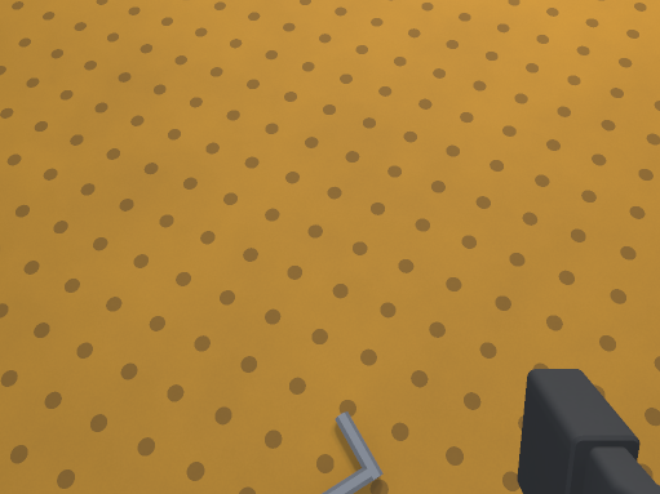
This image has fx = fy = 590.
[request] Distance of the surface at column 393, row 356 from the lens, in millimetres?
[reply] 227 mm
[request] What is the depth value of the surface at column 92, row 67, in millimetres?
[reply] 292 mm
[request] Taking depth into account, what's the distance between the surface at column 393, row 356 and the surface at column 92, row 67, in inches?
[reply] 8.1 in
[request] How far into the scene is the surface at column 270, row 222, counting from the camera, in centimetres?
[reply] 25.3 cm
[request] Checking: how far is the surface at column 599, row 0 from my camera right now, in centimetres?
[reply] 30.1 cm
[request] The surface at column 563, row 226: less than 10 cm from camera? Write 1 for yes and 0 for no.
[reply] 0
